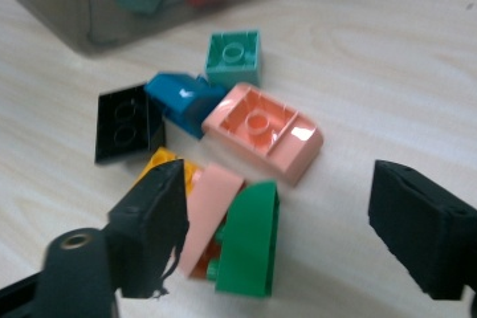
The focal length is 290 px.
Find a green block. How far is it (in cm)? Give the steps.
Location: (251, 239)
Edge pixels: (238, 293), (250, 185)
Apparent span = √((250 − 238)² + (293 − 185)²) = 109 px
Real span ≈ 4.3 cm
Depth = focal length × real span / apparent span = 290 × 4.3 / 109 = 11.4 cm
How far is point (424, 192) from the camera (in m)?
0.073
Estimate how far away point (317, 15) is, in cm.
21.1
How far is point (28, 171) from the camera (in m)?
0.188
